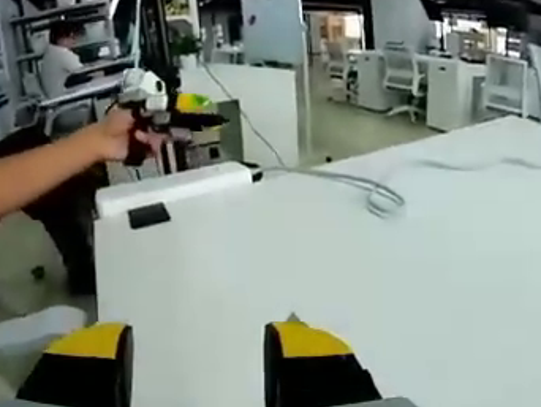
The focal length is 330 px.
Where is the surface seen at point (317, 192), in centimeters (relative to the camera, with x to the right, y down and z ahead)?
(6.2, -1.4, 44.2)

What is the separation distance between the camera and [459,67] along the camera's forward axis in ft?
9.078

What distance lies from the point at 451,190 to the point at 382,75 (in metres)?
3.789

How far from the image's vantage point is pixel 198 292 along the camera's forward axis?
0.273 metres

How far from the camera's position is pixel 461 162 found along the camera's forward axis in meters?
0.518

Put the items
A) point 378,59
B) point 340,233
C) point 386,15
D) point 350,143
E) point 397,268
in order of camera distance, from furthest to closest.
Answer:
point 386,15 > point 378,59 > point 350,143 > point 340,233 > point 397,268

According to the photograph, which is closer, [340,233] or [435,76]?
[340,233]

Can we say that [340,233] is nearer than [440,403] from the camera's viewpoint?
No

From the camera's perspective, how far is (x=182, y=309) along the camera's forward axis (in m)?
0.253

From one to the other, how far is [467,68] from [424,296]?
354.1 centimetres

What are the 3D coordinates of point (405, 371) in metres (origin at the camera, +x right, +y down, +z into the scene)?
(0.097, 0.113, 0.194)

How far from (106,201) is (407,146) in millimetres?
523

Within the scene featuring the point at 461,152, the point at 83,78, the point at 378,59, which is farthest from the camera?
the point at 378,59

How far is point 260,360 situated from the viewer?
0.211 m

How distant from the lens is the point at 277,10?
2141 mm

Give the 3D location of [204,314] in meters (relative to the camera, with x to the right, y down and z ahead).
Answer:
(-0.049, 0.088, 0.250)

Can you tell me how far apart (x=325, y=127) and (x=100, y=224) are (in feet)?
10.677

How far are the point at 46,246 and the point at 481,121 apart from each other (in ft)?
13.565

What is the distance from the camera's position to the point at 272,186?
463mm

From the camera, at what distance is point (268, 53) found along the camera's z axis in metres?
2.437

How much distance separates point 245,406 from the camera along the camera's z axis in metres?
0.178

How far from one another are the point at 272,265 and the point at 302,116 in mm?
2141

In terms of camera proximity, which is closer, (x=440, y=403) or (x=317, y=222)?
(x=440, y=403)
